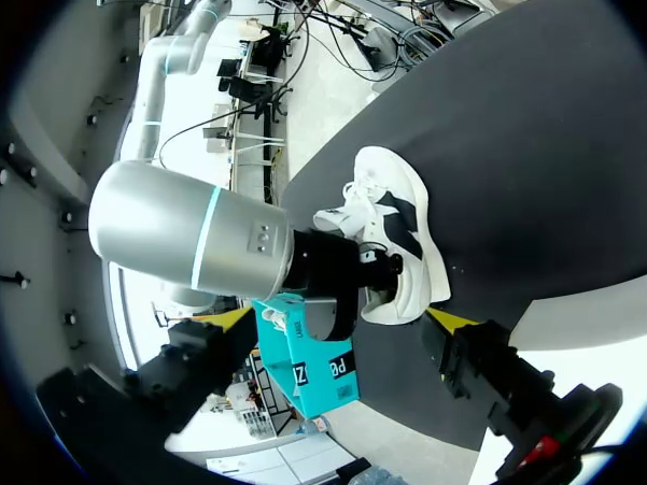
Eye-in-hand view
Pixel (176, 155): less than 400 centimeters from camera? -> Yes.
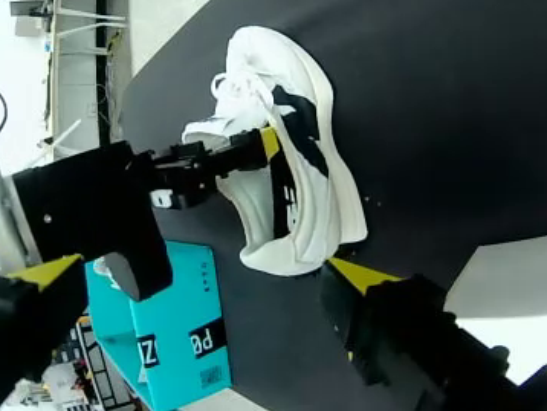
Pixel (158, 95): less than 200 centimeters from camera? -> Yes.
